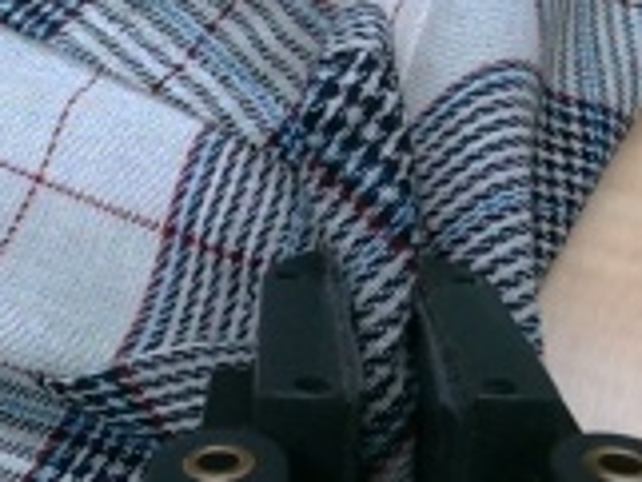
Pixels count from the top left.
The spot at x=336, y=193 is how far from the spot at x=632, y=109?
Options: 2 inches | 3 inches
2 inches
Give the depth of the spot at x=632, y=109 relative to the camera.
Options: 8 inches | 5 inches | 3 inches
5 inches
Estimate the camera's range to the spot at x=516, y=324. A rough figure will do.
3 inches
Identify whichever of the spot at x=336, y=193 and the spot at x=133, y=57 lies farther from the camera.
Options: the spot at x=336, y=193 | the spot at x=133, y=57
the spot at x=133, y=57
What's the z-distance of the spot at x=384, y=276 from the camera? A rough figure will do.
4 inches
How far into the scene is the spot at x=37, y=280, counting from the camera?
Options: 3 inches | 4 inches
4 inches
